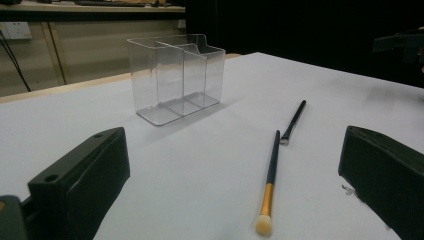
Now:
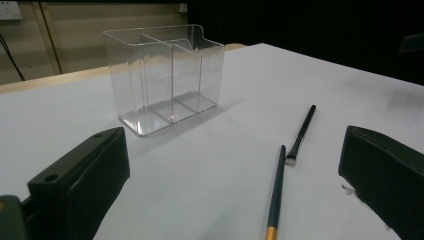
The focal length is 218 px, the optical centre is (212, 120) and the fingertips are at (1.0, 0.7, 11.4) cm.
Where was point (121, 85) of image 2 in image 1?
[140, 83]
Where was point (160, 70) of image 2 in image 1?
[173, 71]
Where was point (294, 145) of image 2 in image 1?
[287, 129]
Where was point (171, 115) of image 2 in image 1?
[181, 110]
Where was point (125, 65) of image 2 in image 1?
[144, 67]
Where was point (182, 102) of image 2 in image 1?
[190, 100]
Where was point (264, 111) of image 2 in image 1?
[261, 106]
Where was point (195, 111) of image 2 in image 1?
[201, 107]
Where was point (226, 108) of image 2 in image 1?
[228, 104]
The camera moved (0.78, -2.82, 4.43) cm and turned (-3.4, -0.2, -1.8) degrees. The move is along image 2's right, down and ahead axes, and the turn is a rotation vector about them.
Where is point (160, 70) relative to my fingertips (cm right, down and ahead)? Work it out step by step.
Match in image 1: (173, 71)
Lens distortion: small
Without the rotation = (173, 71) rotated by (3.4, 0.2, 1.8) degrees = (175, 56)
Disparity in x = 175 − 160 = 15 px
Pixels from centre = 175 − 212 = -37 px
Depth = (focal length × move right − pixels from centre × move ahead) ÷ disparity = (218 × 0.78 − (-37) × 4.43) ÷ 15 = (170.04 − (-163.91)) ÷ 15 = 333.95 ÷ 15 = 22.3 cm
Right of the camera = (x − centre x) × depth ÷ focal length = (160 − 212) × 22.3 ÷ 218 = -5.3 cm
Down from the camera = (y − centre y) × depth ÷ focal length = (70 − 120) × 22.3 ÷ 218 = -5.1 cm
From the fingertips = (right, down, depth) − fingertips = (-5.3, -5.1, 22.3) − (1.0, 0.7, 11.4) = (-6.3, -5.8, 10.9) cm
Between the fingers? no
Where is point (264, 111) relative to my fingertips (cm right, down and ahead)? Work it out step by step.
Match in image 1: (261, 106)
Lens distortion: small
Without the rotation = (261, 106) rotated by (3.4, 0.2, 1.8) degrees = (263, 95)
Disparity in y = 95 − 111 = -16 px
Pixels from centre = 95 − 120 = -25 px
Depth = (focal length × move down − pixels from centre × move ahead) ÷ disparity = (218 × (-2.82) − (-25) × 4.43) ÷ (-16) = (-614.76 − (-110.75)) ÷ (-16) = -504.01 ÷ (-16) = 31.5 cm
Right of the camera = (x − centre x) × depth ÷ focal length = (264 − 212) × 31.5 ÷ 218 = 7.5 cm
Down from the camera = (y − centre y) × depth ÷ focal length = (111 − 120) × 31.5 ÷ 218 = -1.3 cm
From the fingertips = (right, down, depth) − fingertips = (7.5, -1.3, 31.5) − (1.0, 0.7, 11.4) = (6.5, -2.0, 20.1) cm
Between the fingers? no
